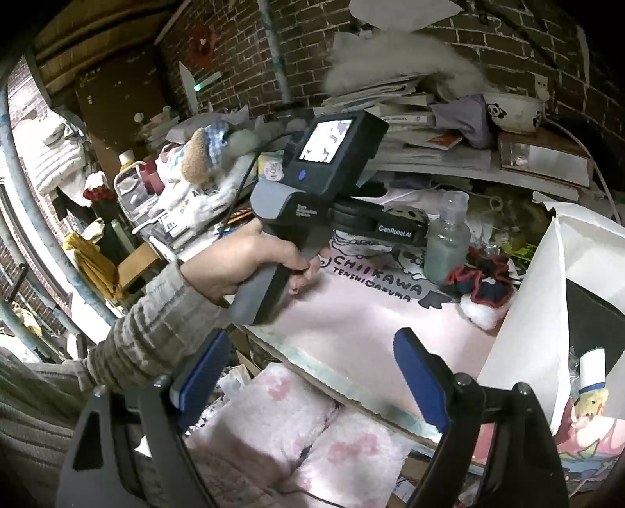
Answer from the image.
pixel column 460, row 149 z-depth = 309 mm
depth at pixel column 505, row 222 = 283 mm
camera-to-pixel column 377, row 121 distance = 163 mm
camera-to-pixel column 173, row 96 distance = 1169 mm
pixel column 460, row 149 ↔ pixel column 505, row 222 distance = 141 mm
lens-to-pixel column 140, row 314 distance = 198 mm
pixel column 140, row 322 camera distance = 196 mm
